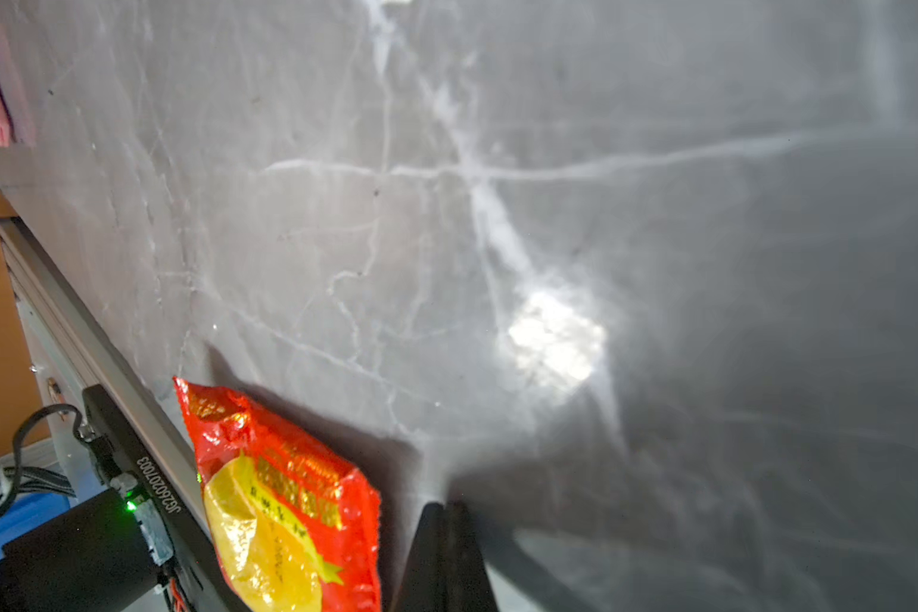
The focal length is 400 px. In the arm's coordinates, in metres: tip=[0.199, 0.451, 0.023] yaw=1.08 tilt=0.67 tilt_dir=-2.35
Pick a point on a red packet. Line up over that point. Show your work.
Red packet: at (289, 516)
Where the gripper would land: (448, 512)
Error right in the picture ≈ -0.047 m
Error up in the picture ≈ -0.017 m
Picture right, in the arm's axes = (cos(yaw), sin(yaw)) = (cos(1.08), sin(1.08)) = (0.471, 0.882)
Picture up, in the arm's axes = (-sin(yaw), cos(yaw)) = (-0.882, 0.471)
Move = error right × picture right + error up × picture up = -0.047 × (0.471, 0.882) + (-0.017) × (-0.882, 0.471) = (-0.007, -0.049) m
Target = tip + move = (0.199, 0.451) + (-0.007, -0.049) = (0.192, 0.402) m
Distance to move = √((-0.007)² + (-0.049)²) = 0.049 m
Lined up to begin with (within 0.02 m)? 0.049 ≥ 0.02, so no
